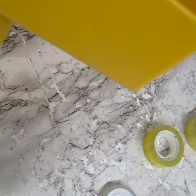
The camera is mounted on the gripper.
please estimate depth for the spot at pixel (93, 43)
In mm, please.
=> Depth: 101mm.
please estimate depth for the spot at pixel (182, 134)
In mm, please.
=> Depth: 304mm.
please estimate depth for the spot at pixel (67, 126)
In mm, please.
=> Depth: 261mm.
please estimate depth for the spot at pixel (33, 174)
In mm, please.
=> Depth: 235mm.
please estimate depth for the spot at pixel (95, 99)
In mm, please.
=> Depth: 281mm.
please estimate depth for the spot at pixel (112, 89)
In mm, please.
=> Depth: 292mm.
